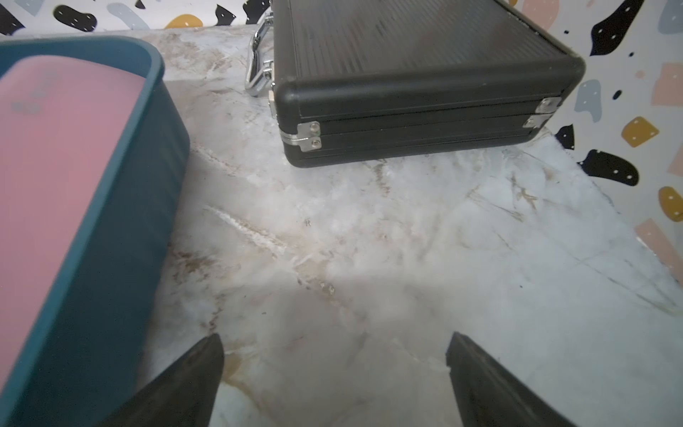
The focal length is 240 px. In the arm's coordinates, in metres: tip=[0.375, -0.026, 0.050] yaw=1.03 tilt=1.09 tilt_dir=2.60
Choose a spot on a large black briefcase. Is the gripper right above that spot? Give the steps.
Large black briefcase: at (392, 77)
Where the gripper would land: (337, 360)
Error right in the picture ≈ 0.032 m
Error up in the picture ≈ 0.132 m
Picture right, in the arm's axes = (cos(yaw), sin(yaw)) = (cos(1.03), sin(1.03)) = (0.515, 0.857)
Picture up, in the arm's axes = (-sin(yaw), cos(yaw)) = (-0.857, 0.515)
Move = error right × picture right + error up × picture up = 0.032 × (0.515, 0.857) + 0.132 × (-0.857, 0.515) = (-0.097, 0.095) m
Target = tip + move = (0.375, -0.026) + (-0.097, 0.095) = (0.278, 0.069) m
Length of the move = √((-0.097)² + 0.095²) = 0.136 m
Lined up (within 0.02 m)? 0.136 ≥ 0.02, so no
